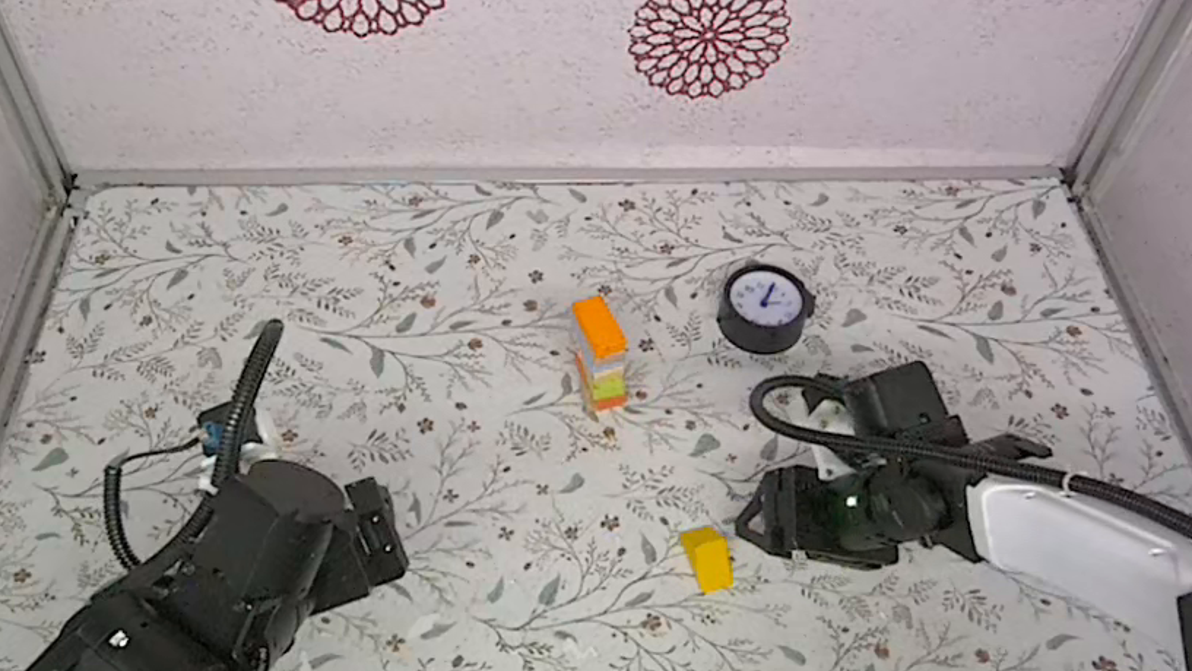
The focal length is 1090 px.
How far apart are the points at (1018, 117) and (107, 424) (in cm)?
103.3
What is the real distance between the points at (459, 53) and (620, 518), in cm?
51.8
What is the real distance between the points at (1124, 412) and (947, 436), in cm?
41.7
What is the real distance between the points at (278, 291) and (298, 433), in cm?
17.6
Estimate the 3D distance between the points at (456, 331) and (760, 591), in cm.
39.0
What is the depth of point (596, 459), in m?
1.013
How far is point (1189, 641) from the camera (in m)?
0.480
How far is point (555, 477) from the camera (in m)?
0.999
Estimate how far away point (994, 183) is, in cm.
124.4
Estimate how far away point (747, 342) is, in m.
1.089
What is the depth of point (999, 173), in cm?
126.2
